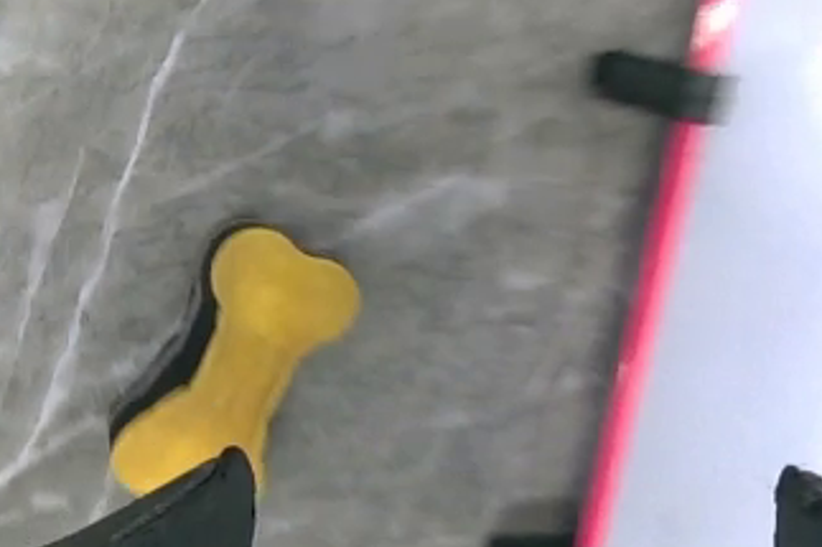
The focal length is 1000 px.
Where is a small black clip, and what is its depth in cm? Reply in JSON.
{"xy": [645, 82], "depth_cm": 25.9}
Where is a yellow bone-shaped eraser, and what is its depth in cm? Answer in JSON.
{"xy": [271, 304], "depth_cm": 24.1}
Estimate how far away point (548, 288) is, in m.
0.294
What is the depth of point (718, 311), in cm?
27.9
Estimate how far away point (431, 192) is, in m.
0.270
